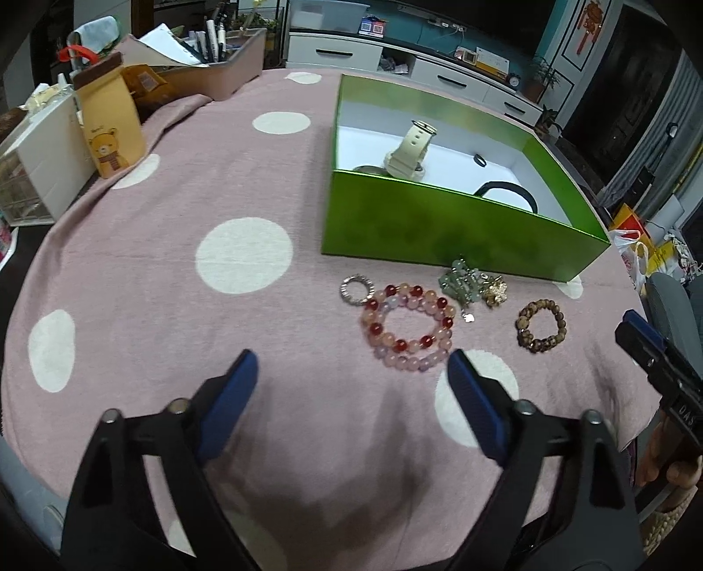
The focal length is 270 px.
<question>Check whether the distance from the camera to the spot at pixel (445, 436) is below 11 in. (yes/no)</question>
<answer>yes</answer>
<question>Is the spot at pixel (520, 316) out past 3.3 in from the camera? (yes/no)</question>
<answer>yes</answer>
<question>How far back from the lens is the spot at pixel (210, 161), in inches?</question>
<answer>In camera coordinates, the spot at pixel (210, 161) has a depth of 9.1 in.</answer>
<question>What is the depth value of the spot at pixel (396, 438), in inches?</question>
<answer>The spot at pixel (396, 438) is at a depth of 5.3 in.</answer>
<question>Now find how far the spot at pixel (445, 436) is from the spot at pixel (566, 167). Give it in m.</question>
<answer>The distance from the spot at pixel (566, 167) to the spot at pixel (445, 436) is 2.749 m.</answer>
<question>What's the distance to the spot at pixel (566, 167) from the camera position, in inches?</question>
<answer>The spot at pixel (566, 167) lies at roughly 68.5 in from the camera.</answer>
